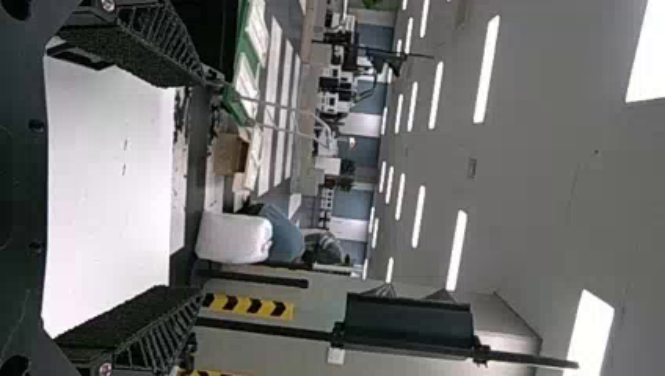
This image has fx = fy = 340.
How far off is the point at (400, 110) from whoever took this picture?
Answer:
Around 35.5 feet.
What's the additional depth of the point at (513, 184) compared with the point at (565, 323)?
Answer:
My estimate is 3.2 feet.
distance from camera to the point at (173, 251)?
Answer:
Somewhere near 7.4 feet.
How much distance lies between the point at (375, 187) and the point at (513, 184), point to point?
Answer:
Approximately 32.1 feet.
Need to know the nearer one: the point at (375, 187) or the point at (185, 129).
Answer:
The point at (185, 129) is closest.
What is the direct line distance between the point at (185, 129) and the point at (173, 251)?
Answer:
Somewhere around 2.7 feet.
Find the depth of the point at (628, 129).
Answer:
Roughly 6.6 feet from the viewpoint.
